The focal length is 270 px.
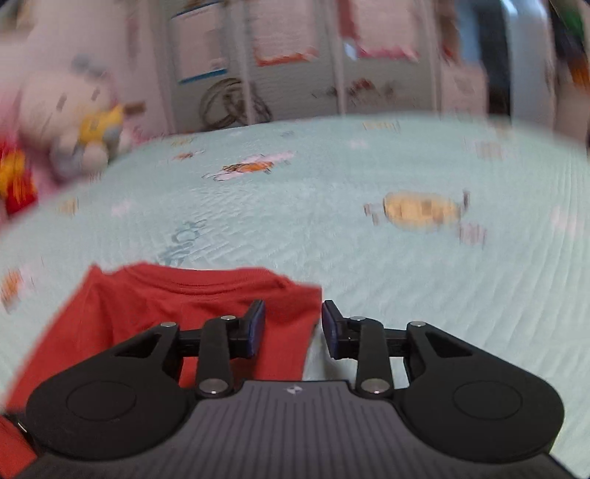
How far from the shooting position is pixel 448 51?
1429 mm

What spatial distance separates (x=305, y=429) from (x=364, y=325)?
5.7cm

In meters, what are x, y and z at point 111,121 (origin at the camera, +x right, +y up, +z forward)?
(-0.737, 0.478, 0.841)

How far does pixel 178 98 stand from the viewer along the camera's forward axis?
187.9cm

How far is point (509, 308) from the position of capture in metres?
0.159

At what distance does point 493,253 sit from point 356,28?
191.0 centimetres

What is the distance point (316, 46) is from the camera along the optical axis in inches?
61.45

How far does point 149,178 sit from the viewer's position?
56.2 cm

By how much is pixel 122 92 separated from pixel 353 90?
1.606 meters

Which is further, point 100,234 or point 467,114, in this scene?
point 467,114

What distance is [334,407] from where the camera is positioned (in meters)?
0.051

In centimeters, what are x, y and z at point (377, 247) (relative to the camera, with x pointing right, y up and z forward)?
(7.6, -0.5, 24.9)

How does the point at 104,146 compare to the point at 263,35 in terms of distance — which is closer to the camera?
the point at 104,146

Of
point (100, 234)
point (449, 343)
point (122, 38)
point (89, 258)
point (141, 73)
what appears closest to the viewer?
point (449, 343)

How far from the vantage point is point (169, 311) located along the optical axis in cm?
16.8

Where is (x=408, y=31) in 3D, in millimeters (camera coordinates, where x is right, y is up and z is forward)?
(767, 1438, 1358)

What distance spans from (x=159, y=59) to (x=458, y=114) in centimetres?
235.7

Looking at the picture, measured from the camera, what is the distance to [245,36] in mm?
1572

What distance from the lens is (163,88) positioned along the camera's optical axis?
1814 mm

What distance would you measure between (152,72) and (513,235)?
236.3 cm

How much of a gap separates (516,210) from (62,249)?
2.160ft

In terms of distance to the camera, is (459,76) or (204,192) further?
(459,76)

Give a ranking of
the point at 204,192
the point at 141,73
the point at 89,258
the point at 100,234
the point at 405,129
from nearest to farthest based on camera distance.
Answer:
the point at 89,258, the point at 100,234, the point at 204,192, the point at 405,129, the point at 141,73
